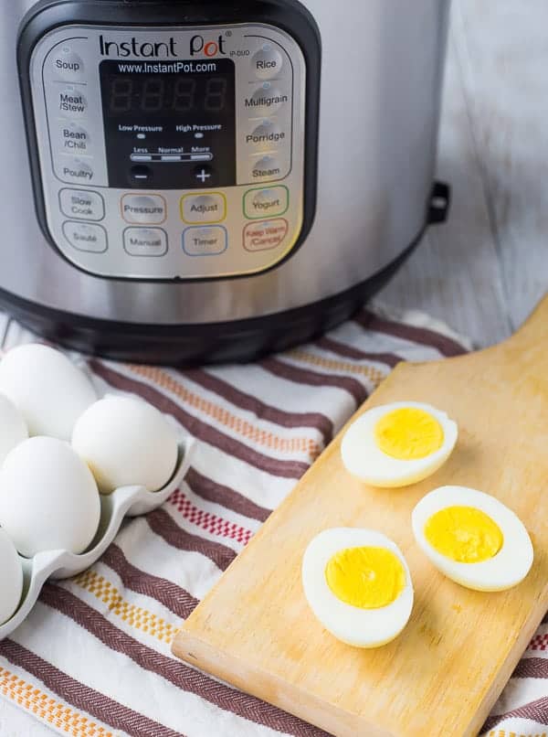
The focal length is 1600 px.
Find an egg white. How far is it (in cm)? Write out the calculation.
Location: (342, 612)
Endpoints: (319, 533), (384, 644)
Span in pixels = √((384 - 319)² + (644 - 533)²) = 129 px
Actual span ≈ 5.3 cm
Depth = focal length × actual span / span in pixels = 1600 × 5.3 / 129 = 65.7 cm
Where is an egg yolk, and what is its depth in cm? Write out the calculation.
Location: (365, 576)
Endpoints: (325, 571), (405, 582)
Span in pixels = √((405 - 325)² + (582 - 571)²) = 81 px
Actual span ≈ 3.3 cm
Depth = focal length × actual span / span in pixels = 1600 × 3.3 / 81 = 65.2 cm
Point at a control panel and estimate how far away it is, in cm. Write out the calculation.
Location: (172, 147)
Endpoints: (35, 114), (303, 180)
Span in pixels = √((303 - 35)² + (180 - 114)²) = 276 px
Actual span ≈ 12.6 cm
Depth = focal length × actual span / span in pixels = 1600 × 12.6 / 276 = 73.0 cm
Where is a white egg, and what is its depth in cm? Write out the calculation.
Location: (472, 538)
Endpoints: (418, 503), (526, 573)
Span in pixels = √((526 - 418)² + (573 - 503)²) = 129 px
Actual span ≈ 5.5 cm
Depth = focal length × actual span / span in pixels = 1600 × 5.5 / 129 = 68.2 cm
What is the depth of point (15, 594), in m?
0.67
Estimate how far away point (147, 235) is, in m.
0.75
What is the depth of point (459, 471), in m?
0.74
